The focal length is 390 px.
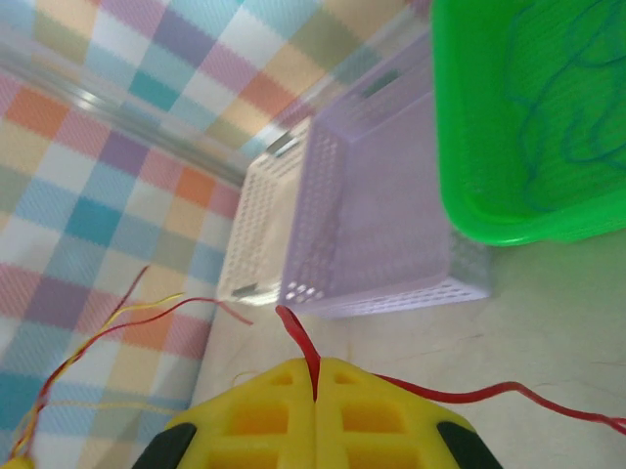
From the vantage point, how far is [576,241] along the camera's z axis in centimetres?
31.4

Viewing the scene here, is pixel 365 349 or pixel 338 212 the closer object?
pixel 365 349

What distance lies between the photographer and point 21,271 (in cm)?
69.9

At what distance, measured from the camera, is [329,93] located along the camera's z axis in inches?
27.82

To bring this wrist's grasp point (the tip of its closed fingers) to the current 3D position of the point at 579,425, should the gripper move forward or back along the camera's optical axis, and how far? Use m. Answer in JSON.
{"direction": "forward", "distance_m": 0.175}

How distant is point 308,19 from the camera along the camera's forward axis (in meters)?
0.578

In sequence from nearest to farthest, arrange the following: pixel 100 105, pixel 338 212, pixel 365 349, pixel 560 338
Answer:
pixel 560 338
pixel 365 349
pixel 338 212
pixel 100 105

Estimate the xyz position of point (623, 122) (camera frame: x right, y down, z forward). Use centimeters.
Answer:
(26.1, -9.4, 31.6)

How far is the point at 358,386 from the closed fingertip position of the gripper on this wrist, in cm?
2.0

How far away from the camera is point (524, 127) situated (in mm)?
388

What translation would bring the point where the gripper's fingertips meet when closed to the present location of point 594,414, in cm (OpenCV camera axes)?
(19.7, 8.9, 17.2)

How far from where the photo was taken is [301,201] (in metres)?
0.562

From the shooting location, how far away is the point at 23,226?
717mm

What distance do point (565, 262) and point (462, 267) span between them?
0.084 meters

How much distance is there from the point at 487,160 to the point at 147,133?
0.776 metres

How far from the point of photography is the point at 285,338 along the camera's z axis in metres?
0.601

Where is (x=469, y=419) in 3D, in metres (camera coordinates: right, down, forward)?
(0.139, 0.159, 0.329)

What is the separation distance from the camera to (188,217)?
3.024 ft

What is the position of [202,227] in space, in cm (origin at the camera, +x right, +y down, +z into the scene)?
(-25.8, -2.1, 93.9)

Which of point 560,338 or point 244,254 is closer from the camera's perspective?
point 560,338

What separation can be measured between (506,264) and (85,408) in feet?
2.490

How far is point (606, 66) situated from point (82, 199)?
34.01 inches

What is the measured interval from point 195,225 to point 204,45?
416mm

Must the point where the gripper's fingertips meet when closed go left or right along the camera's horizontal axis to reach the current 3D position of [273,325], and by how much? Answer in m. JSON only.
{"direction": "left", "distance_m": 0.060}

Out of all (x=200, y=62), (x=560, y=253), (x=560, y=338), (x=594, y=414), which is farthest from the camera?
(x=200, y=62)

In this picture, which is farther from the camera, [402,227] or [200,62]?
[200,62]

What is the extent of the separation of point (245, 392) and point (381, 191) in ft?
1.604
